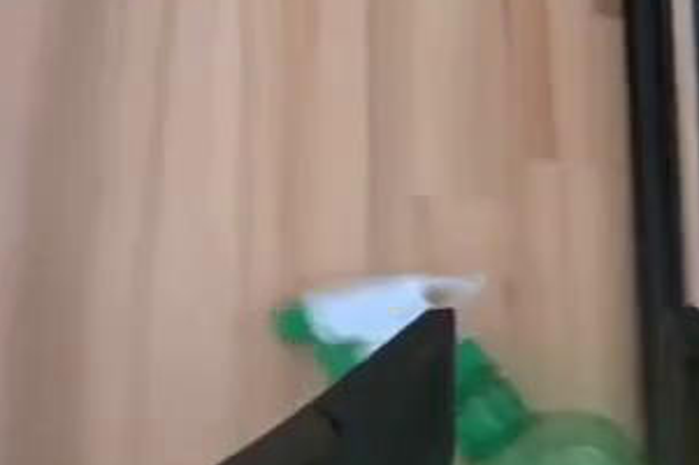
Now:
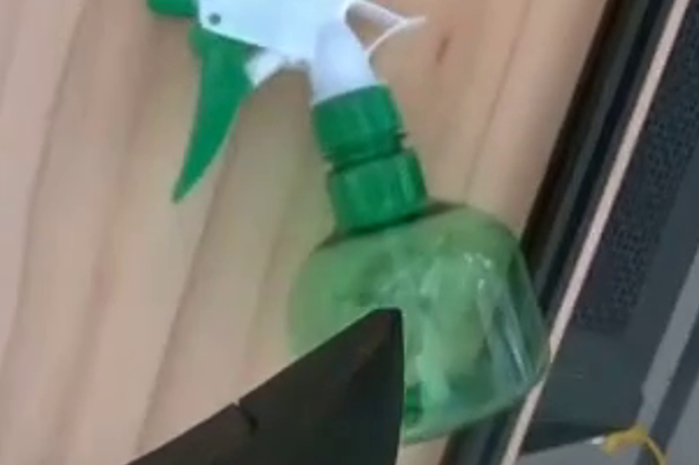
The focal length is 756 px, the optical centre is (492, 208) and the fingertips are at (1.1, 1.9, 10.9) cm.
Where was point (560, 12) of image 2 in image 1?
[595, 231]
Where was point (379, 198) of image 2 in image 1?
[488, 424]
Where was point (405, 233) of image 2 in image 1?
[517, 446]
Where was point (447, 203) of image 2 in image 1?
[544, 413]
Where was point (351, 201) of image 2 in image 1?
[468, 434]
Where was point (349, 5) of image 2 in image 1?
[422, 287]
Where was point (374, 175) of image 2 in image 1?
[477, 408]
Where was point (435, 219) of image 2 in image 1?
[538, 428]
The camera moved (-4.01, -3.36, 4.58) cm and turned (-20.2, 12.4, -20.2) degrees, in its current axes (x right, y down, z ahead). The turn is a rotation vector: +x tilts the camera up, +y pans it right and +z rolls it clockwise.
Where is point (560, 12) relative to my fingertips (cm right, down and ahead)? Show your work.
Match in image 1: (595, 231)
Lens distortion: small
Without the rotation = (595, 231) rotated by (20.2, -12.4, 20.2) degrees = (467, -32)
Shift in x = 467 - 560 = -93 px
Pixels from centre = 467 - 492 = -25 px
Depth = (focal length * move right - pixels from centre * move ahead) / shift = (756 * (-4.01) - (-25) * 4.58) / (-93) = (-3031.56 - (-114.5)) / (-93) = -2917.06 / (-93) = 31.4 cm
Right of the camera = (x - centre x) * depth / focal length = (560 - 492) * 31.4 / 756 = 2.8 cm
Down from the camera = (y - centre y) * depth / focal length = (12 - 208) * 31.4 / 756 = -8.1 cm
Offset = (right, down, depth) - fingertips = (2.8, -8.1, 31.4) - (1.1, 1.9, 10.9) = (1.7, -10.0, 20.5) cm
Between the fingers? no
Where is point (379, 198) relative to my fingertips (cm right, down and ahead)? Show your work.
Match in image 1: (488, 424)
Lens distortion: small
Without the rotation = (488, 424) rotated by (20.2, -12.4, 20.2) degrees = (298, 115)
Shift in y = 115 - 198 = -83 px
Pixels from centre = 115 - 208 = -93 px
Depth = (focal length * move down - pixels from centre * move ahead) / shift = (756 * (-3.36) - (-93) * 4.58) / (-83) = (-2540.16 - (-425.94)) / (-83) = -2114.22 / (-83) = 25.5 cm
Right of the camera = (x - centre x) * depth / focal length = (379 - 492) * 25.5 / 756 = -3.8 cm
Down from the camera = (y - centre y) * depth / focal length = (198 - 208) * 25.5 / 756 = -0.3 cm
Offset = (right, down, depth) - fingertips = (-3.8, -0.3, 25.5) - (1.1, 1.9, 10.9) = (-4.9, -2.2, 14.6) cm
Between the fingers? no
